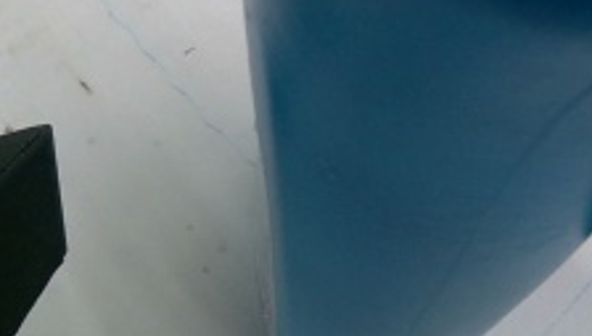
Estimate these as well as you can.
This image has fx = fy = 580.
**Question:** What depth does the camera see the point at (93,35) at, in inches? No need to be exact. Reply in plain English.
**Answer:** The depth of the point at (93,35) is 8 in.

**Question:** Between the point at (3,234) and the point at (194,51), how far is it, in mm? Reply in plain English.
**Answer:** Going straight from the point at (194,51) to the point at (3,234) covers 142 mm.

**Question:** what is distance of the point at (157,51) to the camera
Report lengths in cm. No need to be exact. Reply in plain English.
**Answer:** The camera is separated from the point at (157,51) by 21 cm.

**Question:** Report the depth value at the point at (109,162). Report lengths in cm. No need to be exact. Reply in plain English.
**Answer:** The point at (109,162) has a depth from the camera of 19 cm.

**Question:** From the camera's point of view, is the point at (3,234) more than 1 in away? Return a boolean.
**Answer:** true

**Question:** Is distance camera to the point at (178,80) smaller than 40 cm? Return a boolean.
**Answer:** true

